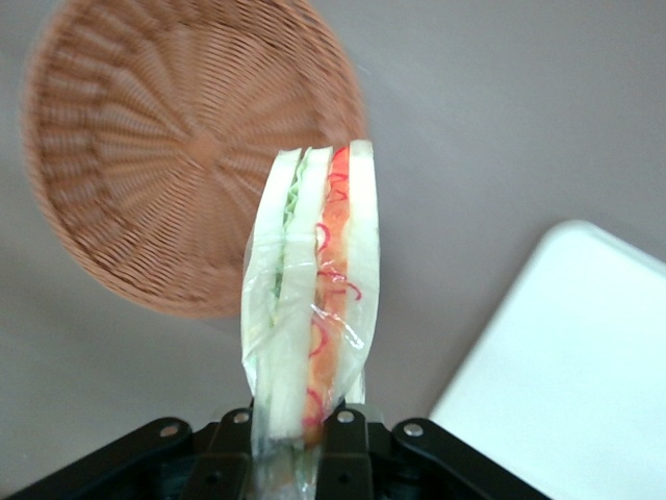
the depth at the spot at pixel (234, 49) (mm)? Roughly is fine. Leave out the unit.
353
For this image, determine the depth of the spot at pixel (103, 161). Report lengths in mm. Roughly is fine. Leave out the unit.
380
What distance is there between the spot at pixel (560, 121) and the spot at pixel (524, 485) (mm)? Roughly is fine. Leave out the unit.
357
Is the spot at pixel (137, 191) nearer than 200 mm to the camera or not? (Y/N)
N
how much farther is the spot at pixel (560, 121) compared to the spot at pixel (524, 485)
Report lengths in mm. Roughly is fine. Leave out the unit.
270
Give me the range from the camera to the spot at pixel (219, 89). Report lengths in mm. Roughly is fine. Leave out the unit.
361
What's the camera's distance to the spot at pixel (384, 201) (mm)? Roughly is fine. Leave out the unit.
381
